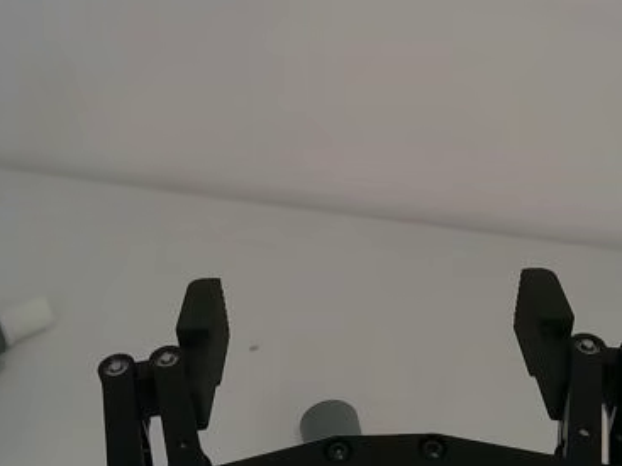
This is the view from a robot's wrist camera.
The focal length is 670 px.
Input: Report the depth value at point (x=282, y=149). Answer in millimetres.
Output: Around 485 millimetres
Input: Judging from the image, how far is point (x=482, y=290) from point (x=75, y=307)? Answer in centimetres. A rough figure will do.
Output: Around 25 centimetres
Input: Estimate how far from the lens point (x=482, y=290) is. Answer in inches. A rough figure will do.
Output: Around 17 inches
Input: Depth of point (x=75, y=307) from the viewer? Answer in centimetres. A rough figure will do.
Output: Around 40 centimetres
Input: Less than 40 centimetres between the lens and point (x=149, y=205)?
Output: Nope
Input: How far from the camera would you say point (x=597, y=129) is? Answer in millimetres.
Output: Around 424 millimetres
